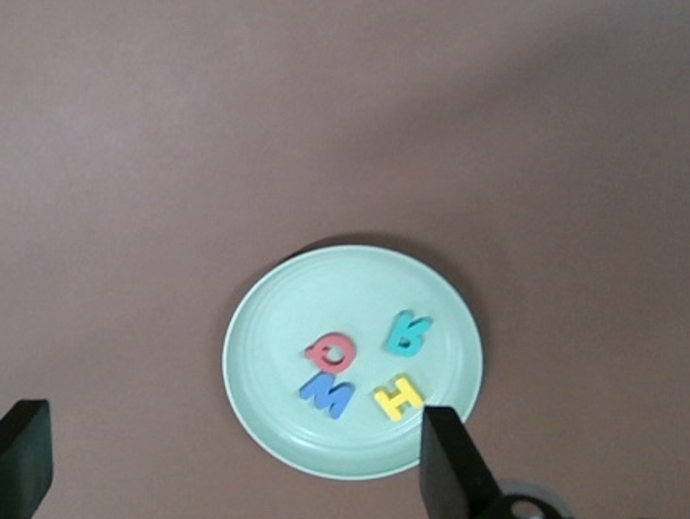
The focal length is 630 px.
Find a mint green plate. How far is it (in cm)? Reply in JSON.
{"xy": [272, 372], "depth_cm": 51.4}
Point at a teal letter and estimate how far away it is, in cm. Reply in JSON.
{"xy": [407, 333], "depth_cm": 49.4}
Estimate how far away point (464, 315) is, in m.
0.484
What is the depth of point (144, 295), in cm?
51.0
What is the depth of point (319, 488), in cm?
54.1
